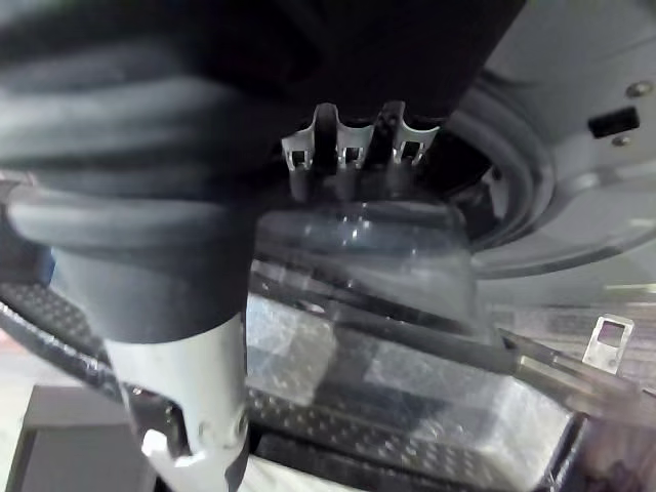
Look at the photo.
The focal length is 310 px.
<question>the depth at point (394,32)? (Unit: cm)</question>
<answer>It's roughly 5.3 cm from the lens.</answer>
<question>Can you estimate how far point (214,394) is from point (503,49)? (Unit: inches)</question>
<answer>~5.9 in</answer>
